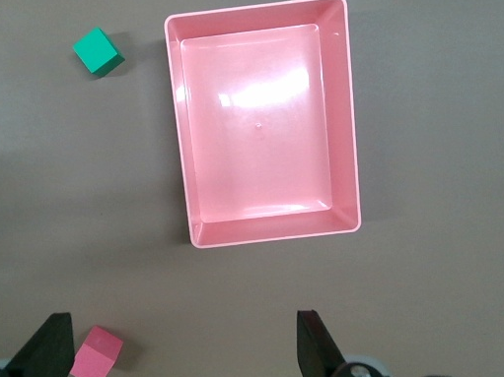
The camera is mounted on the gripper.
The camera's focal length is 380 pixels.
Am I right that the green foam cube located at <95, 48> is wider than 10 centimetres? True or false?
False.
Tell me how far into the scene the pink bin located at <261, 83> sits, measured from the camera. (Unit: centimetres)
It's 60.7 centimetres away.
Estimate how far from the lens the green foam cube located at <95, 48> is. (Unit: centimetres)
That's 55.7 centimetres.
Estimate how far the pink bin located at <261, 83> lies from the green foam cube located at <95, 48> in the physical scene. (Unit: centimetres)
~25.8 centimetres
